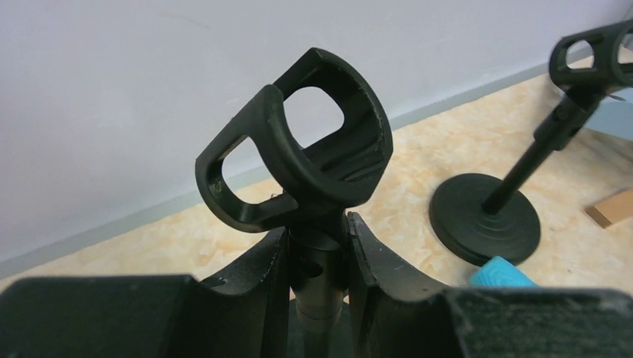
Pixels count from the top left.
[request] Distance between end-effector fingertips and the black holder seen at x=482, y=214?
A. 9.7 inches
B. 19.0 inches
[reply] A
